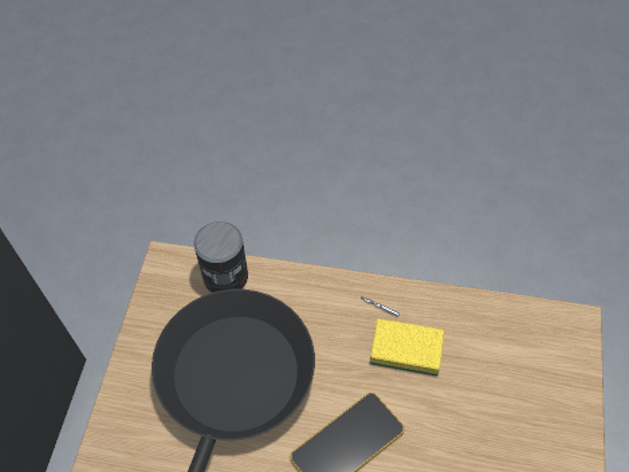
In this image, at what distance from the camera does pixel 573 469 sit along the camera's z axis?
1.029 meters

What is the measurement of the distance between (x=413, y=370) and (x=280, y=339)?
205 mm

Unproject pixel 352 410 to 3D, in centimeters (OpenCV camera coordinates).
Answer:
(5.4, 25.3, 106.8)

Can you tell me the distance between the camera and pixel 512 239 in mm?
1995

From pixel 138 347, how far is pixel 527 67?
167.4cm

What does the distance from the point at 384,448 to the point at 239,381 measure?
0.763ft

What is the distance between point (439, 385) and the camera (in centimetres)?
109.8

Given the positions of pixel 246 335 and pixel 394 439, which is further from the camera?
pixel 246 335

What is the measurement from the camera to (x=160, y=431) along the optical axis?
1060 millimetres

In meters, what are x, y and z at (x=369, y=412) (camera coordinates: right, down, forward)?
(0.079, 0.254, 1.067)

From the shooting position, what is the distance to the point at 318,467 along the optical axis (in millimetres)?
1023

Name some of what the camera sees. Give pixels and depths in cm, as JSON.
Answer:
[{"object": "phone", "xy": [346, 444], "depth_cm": 104.1}, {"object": "can", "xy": [221, 256], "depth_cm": 109.5}, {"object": "pan", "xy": [228, 378], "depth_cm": 110.0}, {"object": "sponge", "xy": [407, 346], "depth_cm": 110.4}]

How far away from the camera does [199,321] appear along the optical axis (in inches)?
44.93

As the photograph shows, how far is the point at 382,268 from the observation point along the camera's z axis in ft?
6.392

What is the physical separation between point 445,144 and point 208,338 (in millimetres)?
1248

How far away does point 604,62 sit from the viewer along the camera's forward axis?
2.351m
